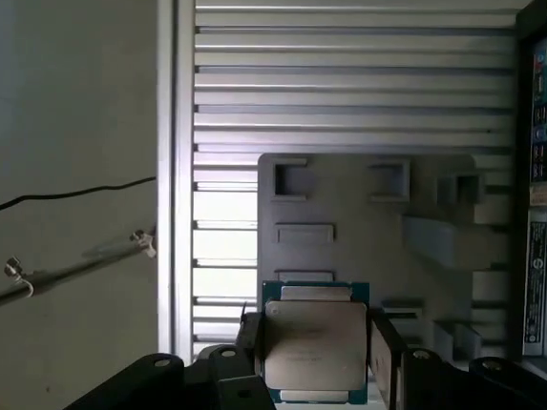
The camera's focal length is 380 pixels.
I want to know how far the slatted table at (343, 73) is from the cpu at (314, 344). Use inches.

11.8

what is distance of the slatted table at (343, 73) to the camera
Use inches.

15.0

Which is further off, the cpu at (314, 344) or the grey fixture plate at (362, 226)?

grey fixture plate

